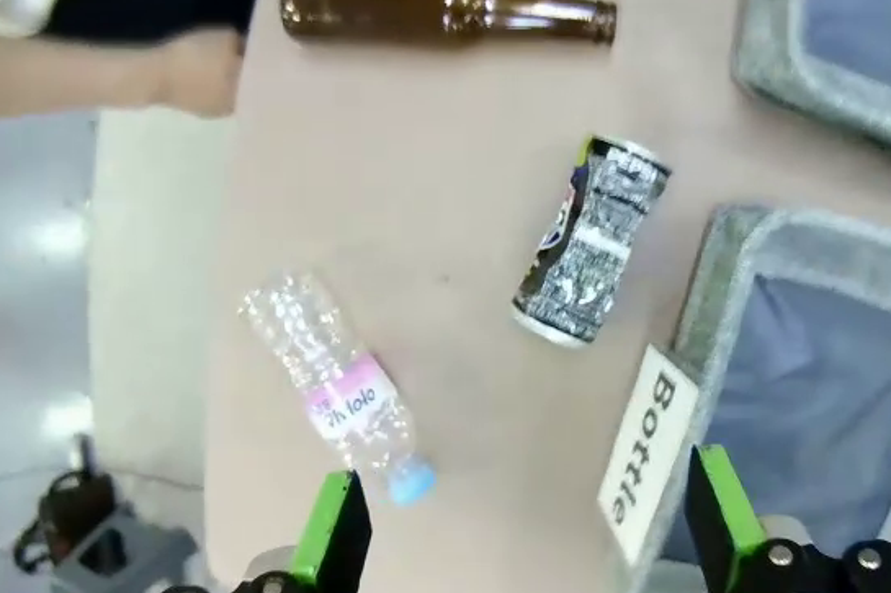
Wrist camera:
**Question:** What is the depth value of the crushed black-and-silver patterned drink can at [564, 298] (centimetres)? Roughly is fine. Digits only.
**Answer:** 30

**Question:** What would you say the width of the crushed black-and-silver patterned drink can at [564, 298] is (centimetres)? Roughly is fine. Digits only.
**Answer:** 4

